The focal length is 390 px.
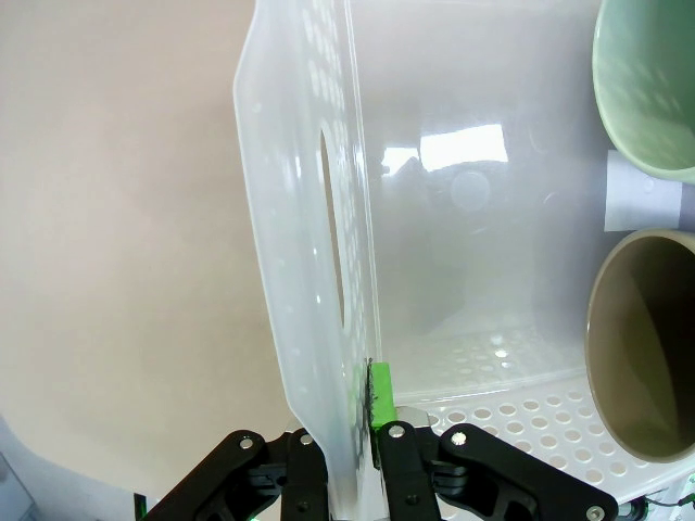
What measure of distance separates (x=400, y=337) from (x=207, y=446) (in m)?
0.16

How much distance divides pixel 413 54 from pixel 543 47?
6.3cm

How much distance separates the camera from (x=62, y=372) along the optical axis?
0.799 ft

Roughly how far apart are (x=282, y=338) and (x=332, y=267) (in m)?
0.02

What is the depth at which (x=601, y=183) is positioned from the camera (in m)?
0.17

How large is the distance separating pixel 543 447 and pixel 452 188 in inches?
5.41

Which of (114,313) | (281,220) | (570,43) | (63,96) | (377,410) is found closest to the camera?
(281,220)

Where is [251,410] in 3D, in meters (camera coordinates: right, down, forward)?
(-0.057, 0.087, 0.221)

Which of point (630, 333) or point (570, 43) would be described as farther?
point (630, 333)

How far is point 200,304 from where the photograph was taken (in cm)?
19.9

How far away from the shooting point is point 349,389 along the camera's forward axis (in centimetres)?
9.8

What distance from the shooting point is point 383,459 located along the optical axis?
0.09 metres

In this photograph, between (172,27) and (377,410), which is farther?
(172,27)

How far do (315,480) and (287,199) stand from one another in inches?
2.46

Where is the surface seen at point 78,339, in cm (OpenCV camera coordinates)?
(-18.6, 5.1, 22.6)

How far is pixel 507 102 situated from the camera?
0.16m

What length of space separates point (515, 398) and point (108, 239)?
0.25m

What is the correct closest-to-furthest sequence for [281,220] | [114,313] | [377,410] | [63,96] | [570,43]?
[281,220] → [377,410] → [570,43] → [63,96] → [114,313]

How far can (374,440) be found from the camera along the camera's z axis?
104 millimetres

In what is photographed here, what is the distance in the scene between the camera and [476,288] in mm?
191

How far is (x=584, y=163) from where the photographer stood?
164 mm

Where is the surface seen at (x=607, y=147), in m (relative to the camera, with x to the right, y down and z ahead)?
(0.131, -0.060, 0.161)

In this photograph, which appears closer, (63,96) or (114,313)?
(63,96)
